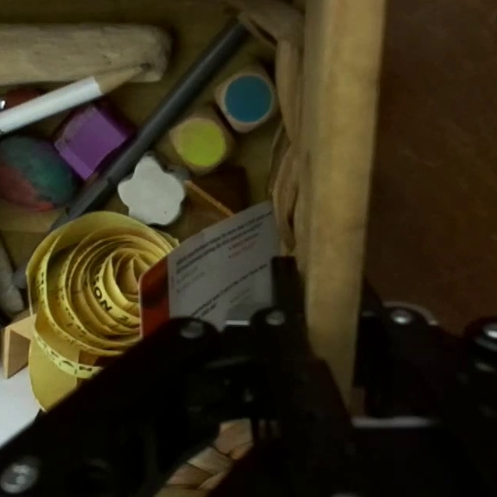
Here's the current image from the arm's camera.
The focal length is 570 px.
If you ran np.flipud on the photo, which side would the purple sharpener appear on, right or left?
Left

Would the right arm have the shorter reach to the purple sharpener, if arms stood at the photo's left and right edges?
No

